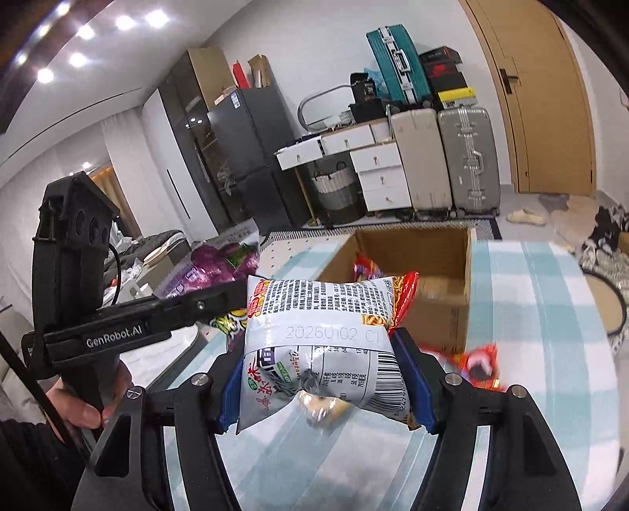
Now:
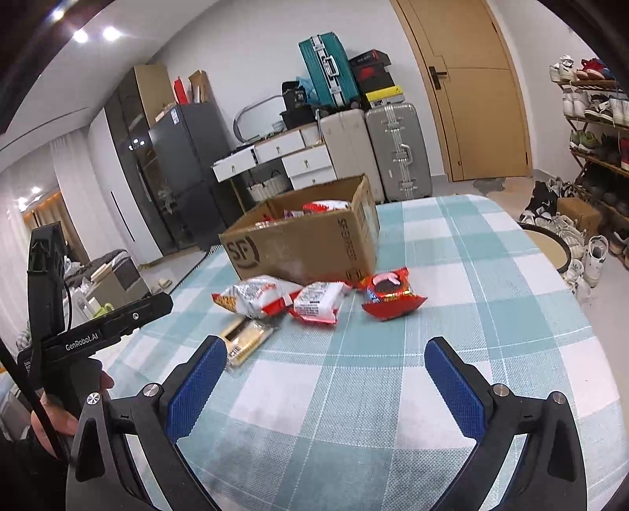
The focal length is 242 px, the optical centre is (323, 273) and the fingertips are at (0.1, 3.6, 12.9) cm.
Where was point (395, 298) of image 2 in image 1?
[487, 389]
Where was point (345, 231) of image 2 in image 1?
[455, 318]
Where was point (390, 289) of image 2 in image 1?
[483, 377]
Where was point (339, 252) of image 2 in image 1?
[442, 330]
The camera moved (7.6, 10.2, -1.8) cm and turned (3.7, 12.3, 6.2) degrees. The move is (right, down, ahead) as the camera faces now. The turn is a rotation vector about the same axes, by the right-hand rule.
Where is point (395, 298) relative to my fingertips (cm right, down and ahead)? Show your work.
Same point in image 1: (487, 389)
Lens distortion: too large to triangulate
Estimated depth ≈ 25.6 cm
Right of the camera ≈ 8.0 cm
Down from the camera ≈ 2.8 cm
From the fingertips = (right, down, depth) - fingertips = (8.0, 2.8, 25.6) - (0.1, 3.6, 12.9) = (7.9, -0.8, 12.7) cm
Between the fingers? no
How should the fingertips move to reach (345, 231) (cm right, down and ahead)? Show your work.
Same point in image 1: (455, 318)
Lens distortion: large, but it mostly cancels out here
Corrected for the turn = (455, 318) rotated by (-3.7, -12.3, -6.2) degrees = (399, 319)
Shift in y = 319 - 231 = 88 px
Pixels from centre = 319 - 273 = 46 px
Depth = (focal length × move down - pixels from centre × move ahead) / shift = (242 × 10.2 - 46 × (-1.8)) / 88 = (2468.4 - (-82.8)) / 88 = 2551.2 / 88 = 29.0 cm
Right of the camera = (x - centre x) × depth / focal length = (345 - 323) × 29.0 / 242 = 2.6 cm
Down from the camera = (y - centre y) × depth / focal length = (231 - 273) × 29.0 / 242 = -5.0 cm
From the fingertips = (right, down, depth) - fingertips = (2.6, -5.0, 29.0) - (0.1, 3.6, 12.9) = (2.5, -8.6, 16.1) cm
Between the fingers? no
